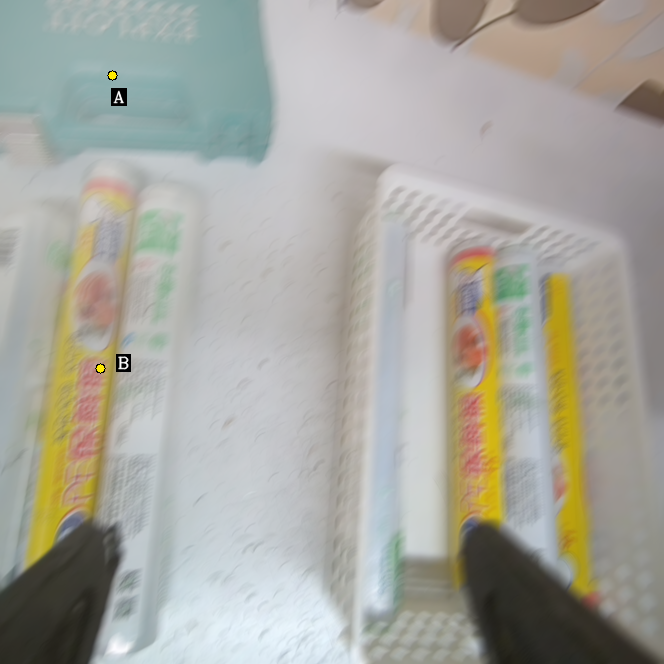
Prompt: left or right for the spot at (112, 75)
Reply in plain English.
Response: The spot at (112, 75)? left.

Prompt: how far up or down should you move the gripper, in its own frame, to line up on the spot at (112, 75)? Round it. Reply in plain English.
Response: Roughly 13 centimeters up.

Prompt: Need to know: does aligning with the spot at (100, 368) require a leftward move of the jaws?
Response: Yes

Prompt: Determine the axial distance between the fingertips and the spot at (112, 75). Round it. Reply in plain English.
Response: Something like 29 centimeters.

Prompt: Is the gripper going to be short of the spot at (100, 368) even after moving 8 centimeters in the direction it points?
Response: Yes

